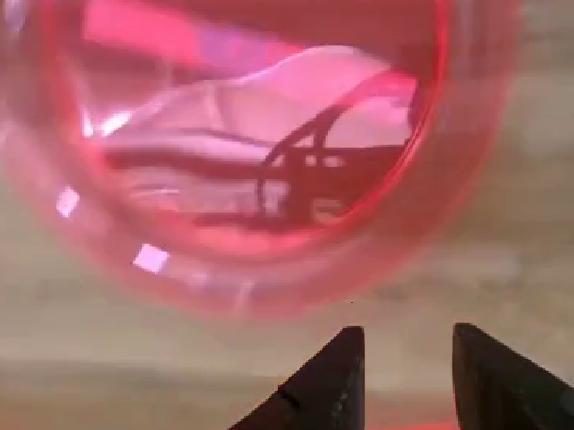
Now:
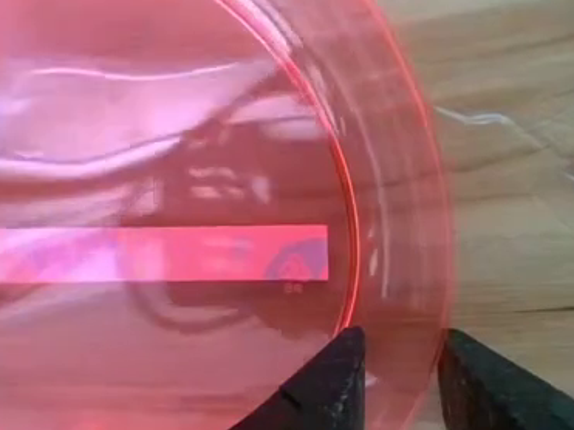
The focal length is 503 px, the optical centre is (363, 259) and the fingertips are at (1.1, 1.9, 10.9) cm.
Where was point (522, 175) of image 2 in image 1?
[551, 53]
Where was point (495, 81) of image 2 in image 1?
out of view
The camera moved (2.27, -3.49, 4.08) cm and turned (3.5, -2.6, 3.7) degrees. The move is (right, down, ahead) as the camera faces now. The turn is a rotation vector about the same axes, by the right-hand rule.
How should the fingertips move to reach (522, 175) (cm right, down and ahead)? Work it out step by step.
Match in image 1: (551, 53)
Lens distortion: small
With the camera's turn undone = (551, 53) rotated by (-3.5, 2.6, -3.7) degrees = (560, 73)
Disparity in y = 73 − 175 = -102 px
Pixels from centre = 73 − 259 = -186 px
Depth = (focal length × move down − pixels from centre × move ahead) ÷ disparity = (503 × (-3.49) − (-186) × 4.08) ÷ (-102) = (-1755.47 − (-758.88)) ÷ (-102) = -996.59 ÷ (-102) = 9.8 cm
Right of the camera = (x − centre x) × depth ÷ focal length = (522 − 363) × 9.8 ÷ 503 = 3.1 cm
Down from the camera = (y − centre y) × depth ÷ focal length = (175 − 259) × 9.8 ÷ 503 = -1.6 cm
Offset = (right, down, depth) − fingertips = (3.1, -1.6, 9.8) − (1.1, 1.9, 10.9) = (2.0, -3.5, -1.1) cm
Between the fingers? no
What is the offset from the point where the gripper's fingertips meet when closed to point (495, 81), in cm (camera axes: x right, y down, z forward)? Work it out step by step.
Match in image 1: out of view, so can't triangulate
Estimated depth ≈ 9.1 cm
Right of the camera = (x − centre x) × depth ÷ focal length = (495 − 363) × 9.1 ÷ 503 = 2.4 cm
Down from the camera = (y − centre y) × depth ÷ focal length = (81 − 259) × 9.1 ÷ 503 = -3.2 cm
Offset = (right, down, depth) − fingertips = (2.4, -3.2, 9.1) − (1.1, 1.9, 10.9) = (1.3, -5.1, -1.8) cm
Between the fingers? no
